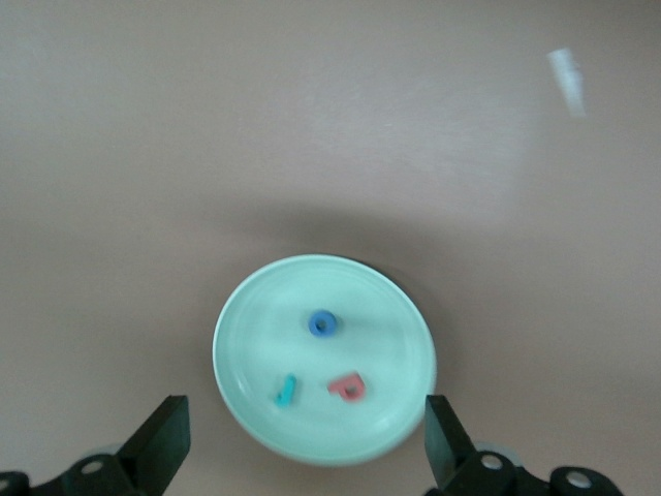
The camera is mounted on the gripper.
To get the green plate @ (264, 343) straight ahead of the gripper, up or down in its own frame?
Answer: down
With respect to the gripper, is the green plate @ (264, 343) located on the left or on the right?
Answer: left
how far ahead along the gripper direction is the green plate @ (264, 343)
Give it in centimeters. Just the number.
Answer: 20.4
